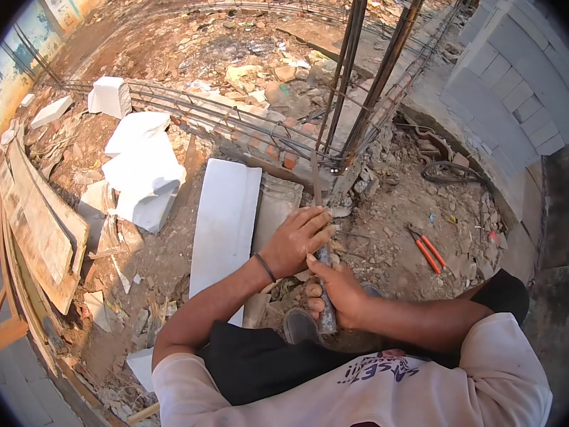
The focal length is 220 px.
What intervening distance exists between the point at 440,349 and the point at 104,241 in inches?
42.02

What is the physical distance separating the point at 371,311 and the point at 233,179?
0.601m

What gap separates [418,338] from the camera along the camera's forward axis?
247 millimetres

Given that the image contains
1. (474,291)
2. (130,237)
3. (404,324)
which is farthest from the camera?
(130,237)

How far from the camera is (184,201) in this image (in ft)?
2.543

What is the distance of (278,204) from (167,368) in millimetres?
608

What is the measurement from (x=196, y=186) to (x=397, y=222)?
0.771 m

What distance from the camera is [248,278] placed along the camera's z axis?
357mm

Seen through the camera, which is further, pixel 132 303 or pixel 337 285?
pixel 132 303

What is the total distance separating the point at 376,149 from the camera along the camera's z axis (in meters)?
0.843

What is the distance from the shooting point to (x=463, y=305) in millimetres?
234

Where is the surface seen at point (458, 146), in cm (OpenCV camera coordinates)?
(79.9, -31.8, 73.7)

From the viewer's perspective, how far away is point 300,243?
0.351m

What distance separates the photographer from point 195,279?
67.3cm

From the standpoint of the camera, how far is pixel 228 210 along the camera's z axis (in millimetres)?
716

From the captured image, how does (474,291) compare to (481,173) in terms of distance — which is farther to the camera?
(481,173)

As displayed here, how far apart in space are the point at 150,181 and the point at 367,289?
0.774 m

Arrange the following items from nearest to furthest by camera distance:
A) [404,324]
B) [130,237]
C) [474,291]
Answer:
[404,324], [474,291], [130,237]

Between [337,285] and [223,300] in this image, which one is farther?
[223,300]

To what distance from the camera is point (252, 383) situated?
0.232 metres

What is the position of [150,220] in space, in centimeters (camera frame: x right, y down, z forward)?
(-46.3, 2.0, 65.4)

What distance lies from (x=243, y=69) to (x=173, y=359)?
1.108 metres

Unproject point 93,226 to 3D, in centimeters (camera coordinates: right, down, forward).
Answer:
(-76.0, 4.4, 62.0)
